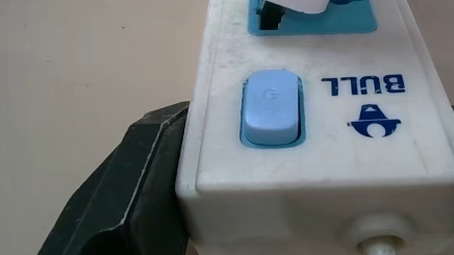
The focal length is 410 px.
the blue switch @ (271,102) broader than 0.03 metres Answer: No.
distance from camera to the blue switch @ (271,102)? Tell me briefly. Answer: The distance between the lens and the blue switch @ (271,102) is 0.079 metres.
